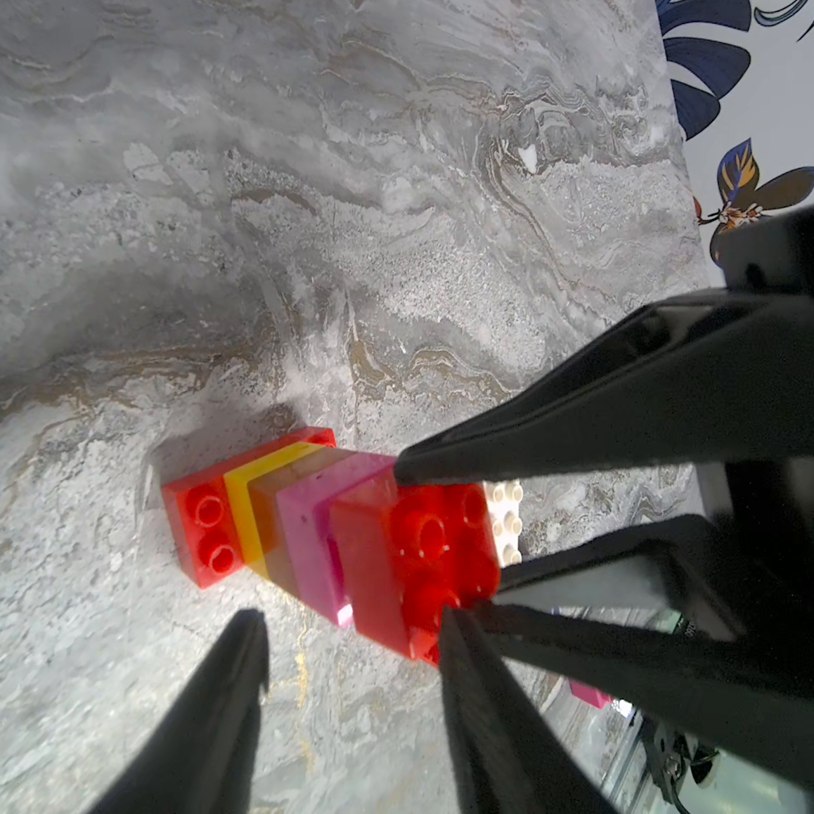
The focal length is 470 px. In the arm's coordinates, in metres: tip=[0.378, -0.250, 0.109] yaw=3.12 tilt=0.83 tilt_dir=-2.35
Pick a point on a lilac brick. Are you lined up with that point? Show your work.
Lilac brick: at (302, 502)
Where the gripper would land if it went straight down: (216, 554)
Offset right in the image ≈ 0.010 m
Offset up in the image ≈ 0.019 m
Image right, in the arm's axes = (cos(yaw), sin(yaw)) = (cos(3.12), sin(3.12)) = (-1.000, 0.022)
Image up, in the arm's axes = (-sin(yaw), cos(yaw)) = (-0.022, -1.000)
Move = offset right × image right + offset up × image up = 0.010 × (-1.000, 0.022) + 0.019 × (-0.022, -1.000) = (-0.010, -0.019) m
Goal = tip + move = (0.378, -0.250) + (-0.010, -0.019) = (0.368, -0.269) m
Distance to move = √((-0.010)² + (-0.019)²) = 0.021 m
Lined up (within 0.02 m)? 0.021 ≥ 0.02, so no
